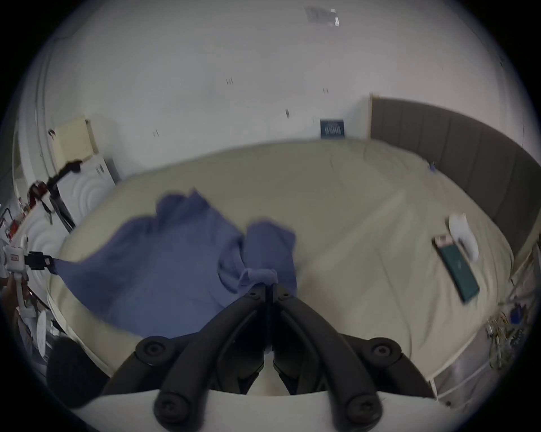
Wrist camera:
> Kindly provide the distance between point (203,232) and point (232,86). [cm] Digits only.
98.9
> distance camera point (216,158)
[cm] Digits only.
80.2
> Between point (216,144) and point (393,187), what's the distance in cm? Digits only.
107.6
